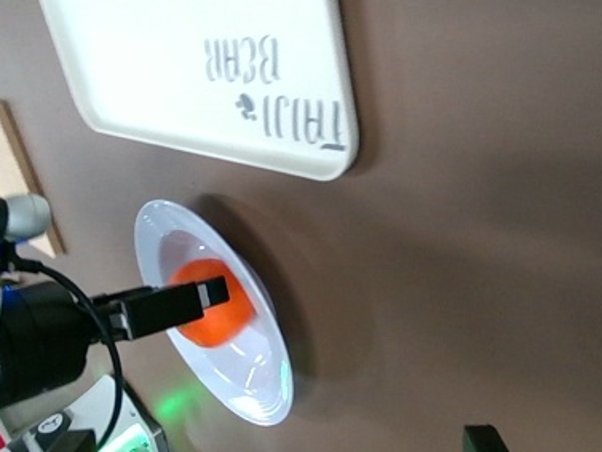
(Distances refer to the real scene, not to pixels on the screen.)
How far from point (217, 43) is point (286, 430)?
37.5cm

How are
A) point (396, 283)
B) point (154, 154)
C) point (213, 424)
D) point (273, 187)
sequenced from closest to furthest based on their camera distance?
point (396, 283) < point (273, 187) < point (154, 154) < point (213, 424)

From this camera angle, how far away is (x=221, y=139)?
1.513 ft

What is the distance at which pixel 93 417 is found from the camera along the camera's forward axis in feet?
3.14

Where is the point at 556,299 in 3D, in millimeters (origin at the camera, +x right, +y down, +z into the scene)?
(124, 36, 297)

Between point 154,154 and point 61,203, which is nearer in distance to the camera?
point 154,154

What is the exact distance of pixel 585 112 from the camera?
0.25 m

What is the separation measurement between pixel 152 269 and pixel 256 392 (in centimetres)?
15.4

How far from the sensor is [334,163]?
0.37 m

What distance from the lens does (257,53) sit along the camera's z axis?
386 millimetres

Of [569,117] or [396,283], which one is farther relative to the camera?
[396,283]

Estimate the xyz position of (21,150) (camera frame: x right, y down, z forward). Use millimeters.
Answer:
(-391, -106, 876)

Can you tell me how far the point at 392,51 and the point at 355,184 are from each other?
92 mm

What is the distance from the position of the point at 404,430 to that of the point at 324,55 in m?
0.27

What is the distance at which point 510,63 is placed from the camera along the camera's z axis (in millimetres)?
263

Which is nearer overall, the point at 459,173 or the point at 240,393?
the point at 459,173

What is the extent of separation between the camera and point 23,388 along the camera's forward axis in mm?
412

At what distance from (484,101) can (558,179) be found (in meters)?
0.05

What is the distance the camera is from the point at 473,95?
0.28 meters

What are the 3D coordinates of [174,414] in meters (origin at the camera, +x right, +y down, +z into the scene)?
(-0.175, 0.262, 0.873)

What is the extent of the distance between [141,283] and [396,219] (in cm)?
46.1

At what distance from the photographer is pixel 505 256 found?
12.17 inches

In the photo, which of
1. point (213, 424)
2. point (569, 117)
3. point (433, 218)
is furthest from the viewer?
point (213, 424)
